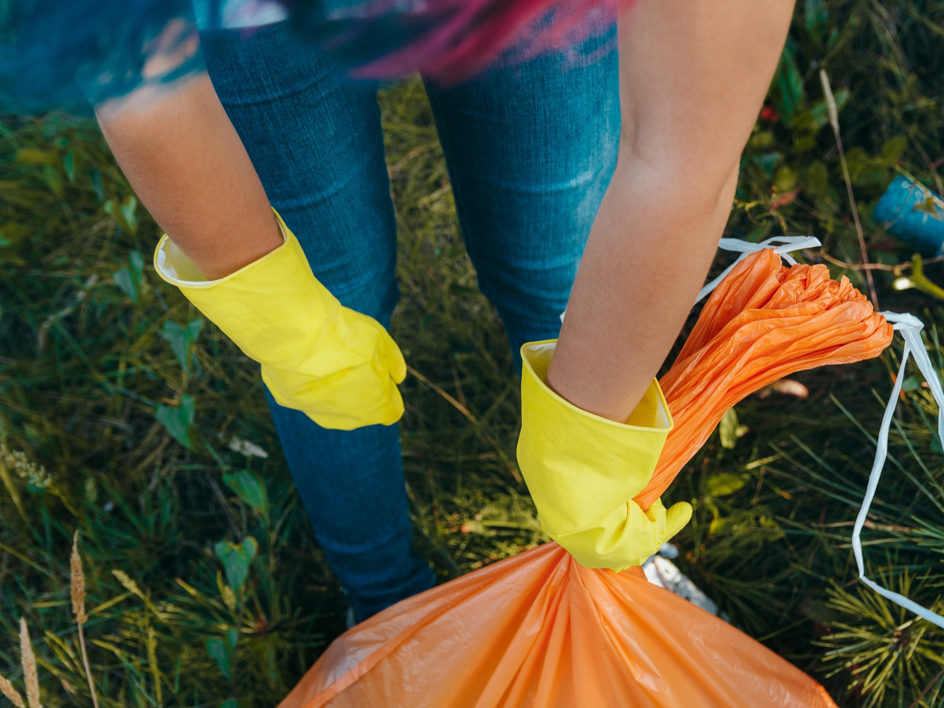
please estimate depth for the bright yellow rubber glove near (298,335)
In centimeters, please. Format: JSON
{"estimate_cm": 56.6}
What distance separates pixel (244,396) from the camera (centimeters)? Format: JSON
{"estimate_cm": 99.3}
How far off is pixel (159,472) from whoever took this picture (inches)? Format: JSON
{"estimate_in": 38.1}
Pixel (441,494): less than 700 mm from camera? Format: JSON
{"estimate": false}
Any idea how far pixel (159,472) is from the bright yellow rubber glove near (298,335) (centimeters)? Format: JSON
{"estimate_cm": 49.5}
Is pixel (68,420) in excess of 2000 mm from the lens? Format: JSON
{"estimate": false}
